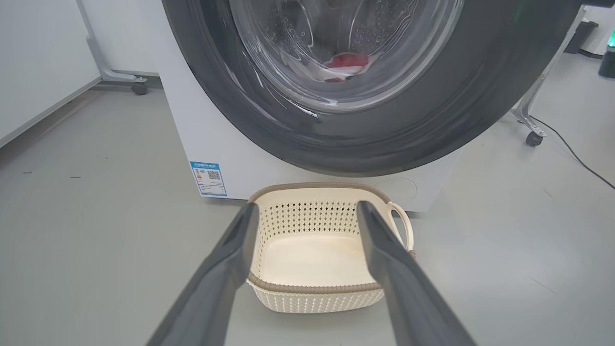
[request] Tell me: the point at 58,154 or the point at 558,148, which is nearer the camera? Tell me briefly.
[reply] Going with the point at 58,154.
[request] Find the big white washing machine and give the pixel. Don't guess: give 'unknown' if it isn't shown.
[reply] 190,138
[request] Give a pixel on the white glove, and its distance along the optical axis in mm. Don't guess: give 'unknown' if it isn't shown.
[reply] unknown
